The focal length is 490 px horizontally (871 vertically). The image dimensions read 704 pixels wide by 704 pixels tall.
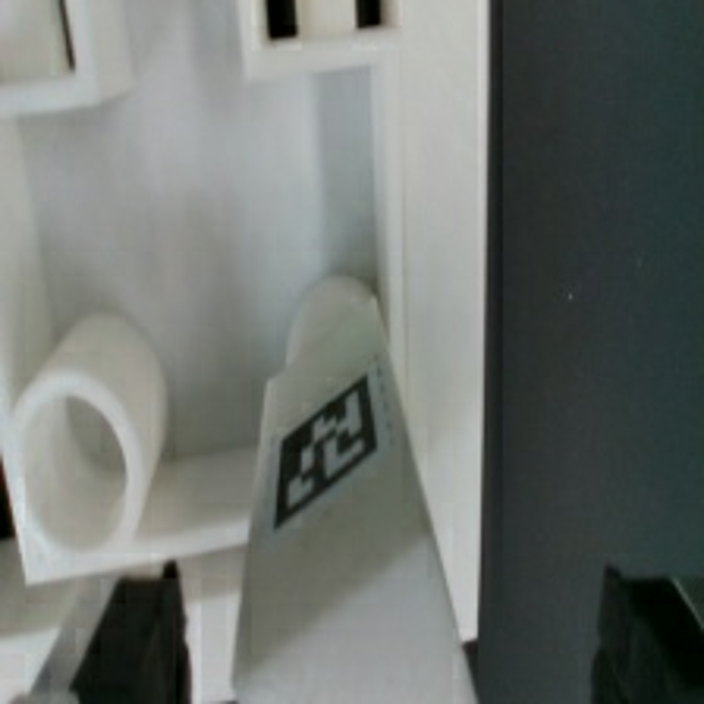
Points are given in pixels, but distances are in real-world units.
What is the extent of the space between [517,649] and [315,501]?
0.131 meters

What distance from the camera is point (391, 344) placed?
0.122m

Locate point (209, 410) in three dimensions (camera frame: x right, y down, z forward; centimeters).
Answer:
(-4.4, 1.1, 14.6)

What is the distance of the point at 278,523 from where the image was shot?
0.083m

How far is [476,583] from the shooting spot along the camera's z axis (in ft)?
0.457

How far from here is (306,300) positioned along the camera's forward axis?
139 mm

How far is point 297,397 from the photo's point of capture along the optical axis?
0.355 feet

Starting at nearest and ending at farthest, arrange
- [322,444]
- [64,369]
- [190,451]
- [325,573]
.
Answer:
[325,573] < [322,444] < [64,369] < [190,451]

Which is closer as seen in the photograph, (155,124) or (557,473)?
(155,124)

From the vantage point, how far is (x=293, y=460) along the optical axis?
0.305 feet

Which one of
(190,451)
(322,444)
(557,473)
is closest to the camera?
(322,444)

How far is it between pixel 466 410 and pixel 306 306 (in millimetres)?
46

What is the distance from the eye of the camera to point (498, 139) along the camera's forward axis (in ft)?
0.477

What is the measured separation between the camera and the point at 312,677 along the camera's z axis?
0.065 meters

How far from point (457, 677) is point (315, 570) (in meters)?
0.021

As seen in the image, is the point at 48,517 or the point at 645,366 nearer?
the point at 48,517

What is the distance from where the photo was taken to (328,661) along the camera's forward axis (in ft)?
0.212

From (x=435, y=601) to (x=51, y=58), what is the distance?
10.6 centimetres

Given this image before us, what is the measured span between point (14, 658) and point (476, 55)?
0.148 meters

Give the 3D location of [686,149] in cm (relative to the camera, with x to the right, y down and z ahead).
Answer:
(10.1, -3.4, 15.2)

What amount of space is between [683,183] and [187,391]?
0.509 ft

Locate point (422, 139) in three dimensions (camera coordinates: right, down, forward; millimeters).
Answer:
(15, -26, 113)

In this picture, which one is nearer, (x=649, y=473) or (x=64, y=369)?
(x=64, y=369)
